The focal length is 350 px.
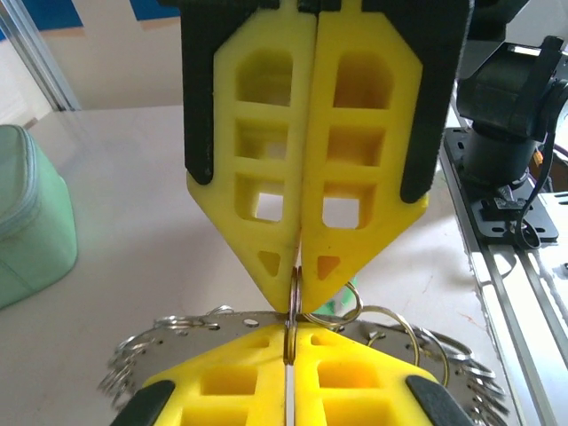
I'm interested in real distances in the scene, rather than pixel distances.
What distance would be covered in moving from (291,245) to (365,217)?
1.8 cm

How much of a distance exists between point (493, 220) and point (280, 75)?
33.9cm

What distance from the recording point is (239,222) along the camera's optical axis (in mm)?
77

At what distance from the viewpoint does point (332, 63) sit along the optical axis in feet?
0.21

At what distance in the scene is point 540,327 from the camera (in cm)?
26.7

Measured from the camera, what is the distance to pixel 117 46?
669mm

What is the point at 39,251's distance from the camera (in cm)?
33.5

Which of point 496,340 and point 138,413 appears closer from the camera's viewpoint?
point 138,413

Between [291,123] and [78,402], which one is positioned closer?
[291,123]

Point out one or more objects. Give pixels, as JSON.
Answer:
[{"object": "silvery keyring", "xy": [203, 323]}]

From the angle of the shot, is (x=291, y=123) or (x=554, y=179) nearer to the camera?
(x=291, y=123)

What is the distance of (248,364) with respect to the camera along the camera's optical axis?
72 millimetres

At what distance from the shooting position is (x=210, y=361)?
0.237 ft

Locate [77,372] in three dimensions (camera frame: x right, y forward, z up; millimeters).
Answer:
(-171, 285, -132)

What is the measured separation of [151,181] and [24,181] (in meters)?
0.15

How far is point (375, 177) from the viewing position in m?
0.07

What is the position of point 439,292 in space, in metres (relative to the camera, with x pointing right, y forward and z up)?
(0.133, 0.298, -0.069)
